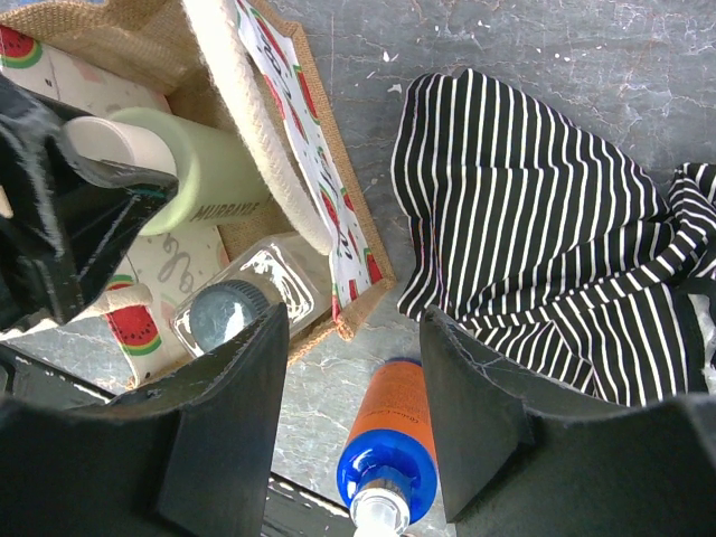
Depth order question: does the spot at pixel (149, 264) come after the spot at pixel (175, 128) going away from the camera? True or false?
true
What's the camera depth reading for the spot at pixel (499, 497), in centimetres?
Estimated at 7.0 centimeters.
Camera distance of the spot at pixel (114, 224), in centimetres?
Approximately 17.6 centimeters.
Depth check: which is nearer the camera, the spot at pixel (256, 264) or the spot at pixel (172, 248)?
That's the spot at pixel (256, 264).
Does the gap between the lens and the spot at pixel (506, 518) exceed 11 centimeters? True or false?
false
Please compute the straight-line distance between the spot at pixel (175, 128) and the spot at pixel (256, 264). In centimetres, please.
Around 9.3 centimeters.
